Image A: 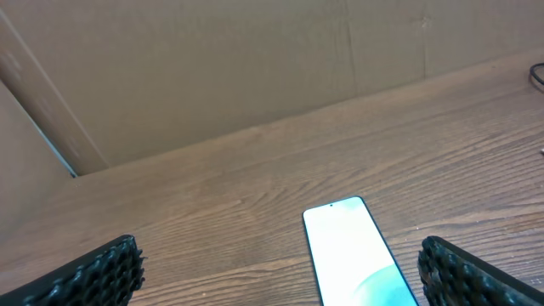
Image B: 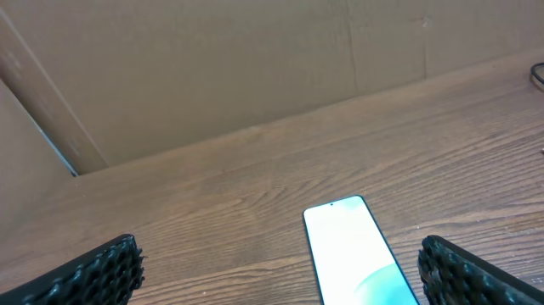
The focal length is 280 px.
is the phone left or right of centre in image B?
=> right
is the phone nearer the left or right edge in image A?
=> right
